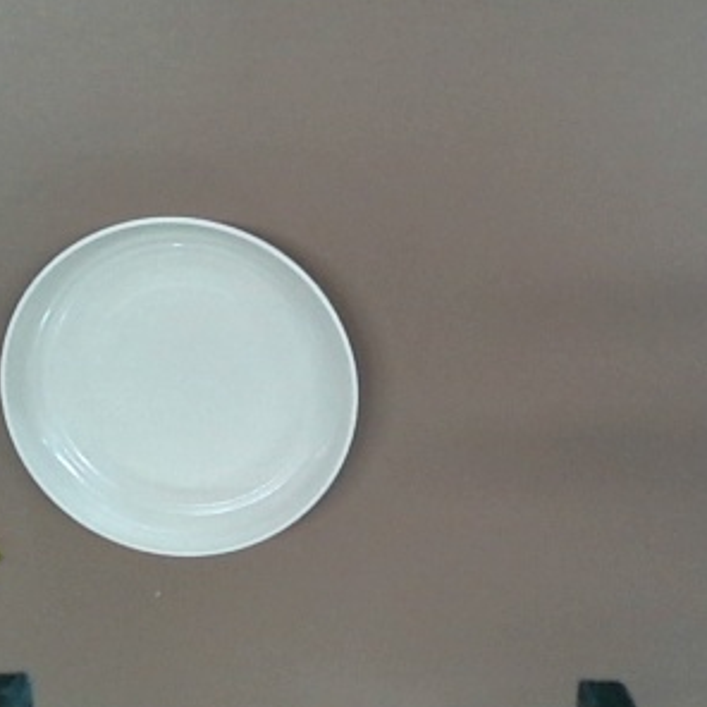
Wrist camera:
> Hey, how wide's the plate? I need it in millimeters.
About 198 mm across.
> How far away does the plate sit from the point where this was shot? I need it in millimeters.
Depth: 532 mm.
